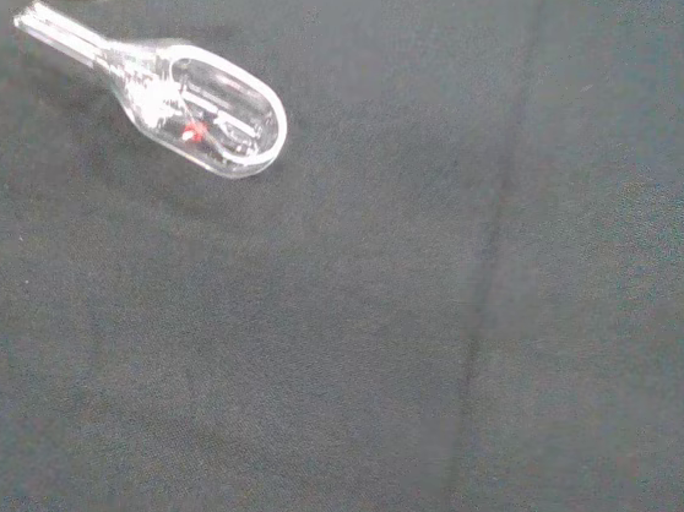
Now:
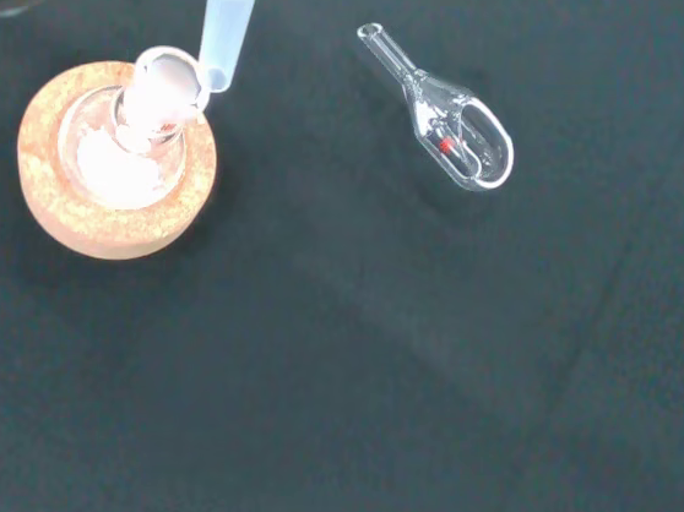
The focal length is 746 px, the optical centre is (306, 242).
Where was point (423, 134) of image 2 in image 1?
[152, 125]
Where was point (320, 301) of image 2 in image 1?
[32, 407]
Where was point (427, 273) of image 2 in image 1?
[206, 311]
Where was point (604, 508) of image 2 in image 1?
out of view
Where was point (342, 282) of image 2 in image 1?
[66, 366]
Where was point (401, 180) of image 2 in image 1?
[135, 194]
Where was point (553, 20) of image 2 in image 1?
out of view
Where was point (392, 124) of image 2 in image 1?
[105, 124]
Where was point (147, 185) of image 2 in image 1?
out of view
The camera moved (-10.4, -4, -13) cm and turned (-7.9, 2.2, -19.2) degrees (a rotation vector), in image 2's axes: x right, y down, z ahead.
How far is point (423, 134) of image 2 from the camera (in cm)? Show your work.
Same point in image 1: (152, 125)
Lens distortion: small
Corrected for the turn = (152, 125) rotated by (7.9, -2.2, 19.2) degrees = (183, -35)
Disparity in x = 183 - 423 = -240 px
Pixels from centre = 183 - 306 = -123 px
Depth = (focal length × move right - pixels from centre × move ahead) / disparity = (746 × (-10.4) - (-123) × (-13)) / (-240) = (-7758.4 - 1599) / (-240) = -9357.4 / (-240) = 39.0 cm
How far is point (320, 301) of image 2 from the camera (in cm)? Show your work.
Same point in image 1: (32, 407)
Lens distortion: small
Corrected for the turn = (32, 407) rotated by (7.9, -2.2, 19.2) degrees = (-19, 202)
Disparity in x = -19 - 320 = -339 px
Pixels from centre = -19 - 306 = -325 px
Depth = (focal length × move right - pixels from centre × move ahead) / disparity = (746 × (-10.4) - (-325) × (-13)) / (-339) = (-7758.4 - 4225) / (-339) = -11983.4 / (-339) = 35.3 cm
